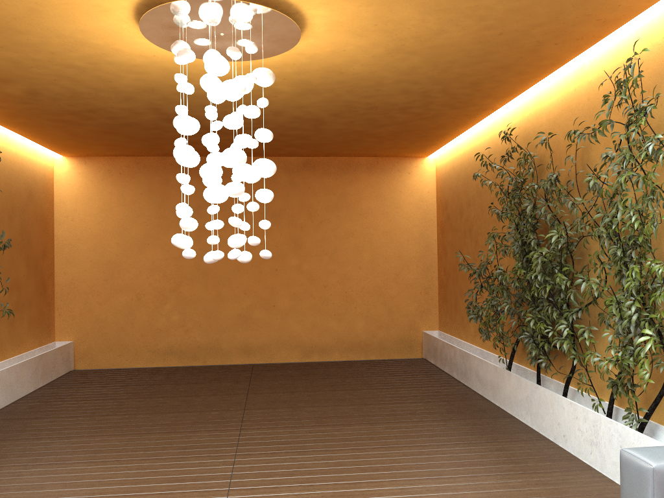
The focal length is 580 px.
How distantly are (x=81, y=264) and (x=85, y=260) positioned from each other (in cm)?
7

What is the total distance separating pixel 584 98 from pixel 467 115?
1714 millimetres

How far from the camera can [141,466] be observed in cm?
416

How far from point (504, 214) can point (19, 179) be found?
5.67m

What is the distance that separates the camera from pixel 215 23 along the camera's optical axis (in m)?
3.49

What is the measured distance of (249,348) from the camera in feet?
27.3

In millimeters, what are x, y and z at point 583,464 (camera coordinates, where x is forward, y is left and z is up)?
(4056, -1772, -1521)

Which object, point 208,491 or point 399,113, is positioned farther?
point 399,113

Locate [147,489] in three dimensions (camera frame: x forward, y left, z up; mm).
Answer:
(3743, 1201, -1564)

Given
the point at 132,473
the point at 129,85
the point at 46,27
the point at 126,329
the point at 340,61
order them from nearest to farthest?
the point at 46,27 → the point at 132,473 → the point at 340,61 → the point at 129,85 → the point at 126,329

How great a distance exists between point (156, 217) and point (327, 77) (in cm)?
434

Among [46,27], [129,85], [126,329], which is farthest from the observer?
[126,329]

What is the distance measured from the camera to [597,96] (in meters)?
4.33

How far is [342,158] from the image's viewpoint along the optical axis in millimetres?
8503

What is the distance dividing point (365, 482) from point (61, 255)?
605cm

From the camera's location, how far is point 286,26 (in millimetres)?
3547

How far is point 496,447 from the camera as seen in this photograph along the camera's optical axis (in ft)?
14.6

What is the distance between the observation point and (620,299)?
3.69 metres

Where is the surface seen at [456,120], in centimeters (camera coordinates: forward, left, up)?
(634, -138, 142)

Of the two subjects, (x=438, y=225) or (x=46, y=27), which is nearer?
(x=46, y=27)

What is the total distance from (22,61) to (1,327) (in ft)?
11.4

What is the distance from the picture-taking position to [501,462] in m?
4.12

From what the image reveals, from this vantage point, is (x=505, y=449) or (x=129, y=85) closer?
(x=505, y=449)
